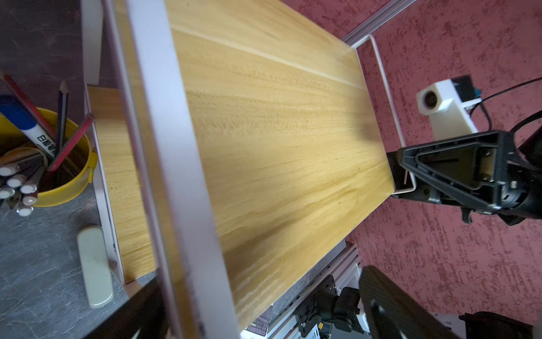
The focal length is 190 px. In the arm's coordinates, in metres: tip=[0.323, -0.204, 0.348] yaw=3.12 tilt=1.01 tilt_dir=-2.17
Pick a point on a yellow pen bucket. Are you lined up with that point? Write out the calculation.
Yellow pen bucket: pixel (46, 197)
Going straight down, the gripper lands at: (269, 275)
Gap right in the picture ≈ -0.121 m
Gap up in the picture ≈ 0.058 m
Picture right, in the arm's axes = (cos(yaw), sin(yaw)) = (cos(3.12), sin(3.12)) = (-1.000, 0.022)
Picture up, in the arm's axes = (-sin(yaw), cos(yaw)) = (-0.022, -1.000)
Move = gap right × picture right + gap up × picture up = -0.121 × (-1.000, 0.022) + 0.058 × (-0.022, -1.000) = (0.120, -0.061) m
New position = tip + move = (0.323, -0.204) + (0.120, -0.061) = (0.443, -0.265) m
Distance to move = √(0.120² + (-0.061)²) = 0.135 m
Lined up (within 0.02 m)? 0.135 ≥ 0.02, so no
